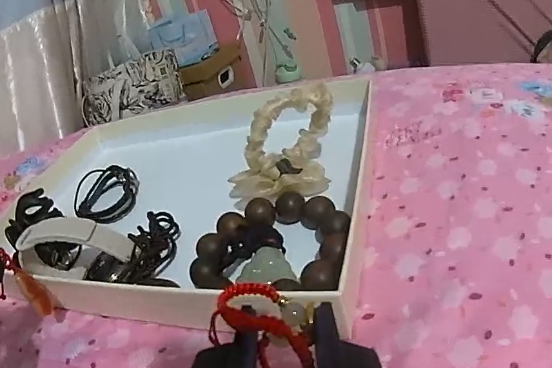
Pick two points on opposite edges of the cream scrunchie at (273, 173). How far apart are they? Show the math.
Physical span: about 6.3 cm
Opposite edges: (278, 194), (282, 94)
Apparent span = sqrt((282 - 278)^2 + (194 - 94)^2) = 100 px
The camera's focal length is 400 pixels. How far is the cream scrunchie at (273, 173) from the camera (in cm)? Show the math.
Distance = focal length * physical span / apparent span = 400 * 6.3 / 100 = 25.2 cm
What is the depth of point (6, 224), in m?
0.315
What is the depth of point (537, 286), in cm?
15.6
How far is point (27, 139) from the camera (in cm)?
69.5
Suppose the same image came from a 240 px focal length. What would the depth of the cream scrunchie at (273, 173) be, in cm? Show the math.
Distance = focal length * physical span / apparent span = 240 * 6.3 / 100 = 15.1 cm
